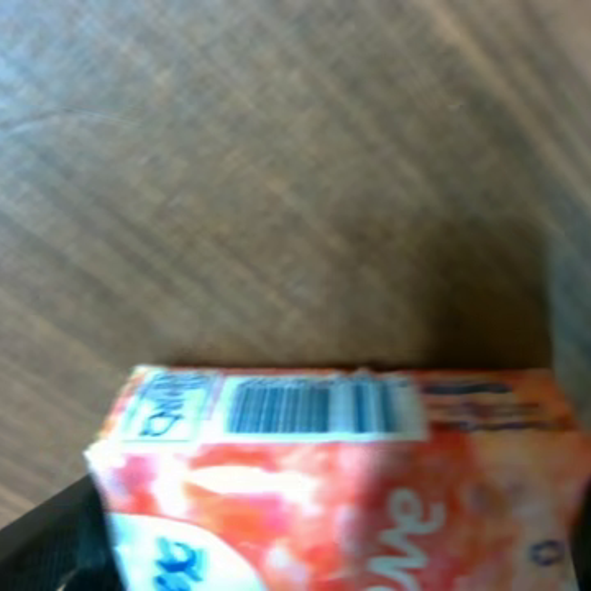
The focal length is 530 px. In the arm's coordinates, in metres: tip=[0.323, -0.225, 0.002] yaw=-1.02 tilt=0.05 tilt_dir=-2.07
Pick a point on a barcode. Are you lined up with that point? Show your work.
Barcode: at (360, 407)
Spot straight below the gripper: (349, 432)
Gap right in the image ≈ 0.001 m
Gap up in the image ≈ 0.023 m
Image right, in the arm's axes = (cos(yaw), sin(yaw)) = (cos(-1.02), sin(-1.02)) = (0.523, -0.852)
Image up, in the arm's axes = (-sin(yaw), cos(yaw)) = (0.852, 0.523)
Move = gap right × image right + gap up × image up = 0.001 × (0.523, -0.852) + 0.023 × (0.852, 0.523) = (0.020, 0.011) m
New position = tip + move = (0.323, -0.225) + (0.020, 0.011) = (0.343, -0.214) m
Length of the move = √(0.020² + 0.011²) = 0.023 m
Lined up (within 0.02 m)? 0.023 ≥ 0.02, so no
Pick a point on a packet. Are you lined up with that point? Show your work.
Packet: at (294, 478)
Spot straight below the gripper: (349, 432)
Gap right in the image ≈ -0.008 m
Gap up in the image ≈ 0.019 m, after correcting for the viewing angle (in raw pixels, the point is below the landing spot)
Image right, in the arm's axes = (cos(yaw), sin(yaw)) = (cos(-1.02), sin(-1.02)) = (0.523, -0.852)
Image up, in the arm's axes = (-sin(yaw), cos(yaw)) = (0.852, 0.523)
Move = gap right × image right + gap up × image up = -0.008 × (0.523, -0.852) + 0.019 × (0.852, 0.523) = (0.012, 0.017) m
New position = tip + move = (0.323, -0.225) + (0.012, 0.017) = (0.335, -0.208) m
Length of the move = √(0.012² + 0.017²) = 0.021 m
Lined up (within 0.02 m)? 0.021 ≥ 0.02, so no
